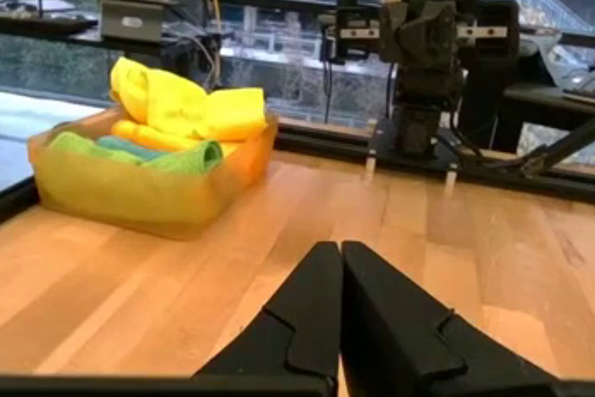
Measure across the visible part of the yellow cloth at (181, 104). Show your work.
Physical size ≈ 19.6 cm
Edges: (111, 88), (266, 124)
Apparent size = √((266 - 111)² + (124 - 88)²) = 159 px
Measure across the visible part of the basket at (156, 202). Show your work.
Physical size ≈ 24.1 cm
Edges: (35, 169), (259, 179)
Apparent size = √((259 - 35)² + (179 - 169)²) = 224 px
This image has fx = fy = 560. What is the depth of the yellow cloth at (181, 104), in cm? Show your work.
Distance from the camera = focal length · physical size / apparent size = 560 · 19.6 / 159 = 69.0 cm
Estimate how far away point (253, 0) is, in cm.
335.6
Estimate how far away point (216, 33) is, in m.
2.521
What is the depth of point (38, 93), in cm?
362.0
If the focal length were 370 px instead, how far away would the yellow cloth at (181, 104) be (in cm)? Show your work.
Distance from the camera = focal length · physical size / apparent size = 370 · 19.6 / 159 = 45.6 cm
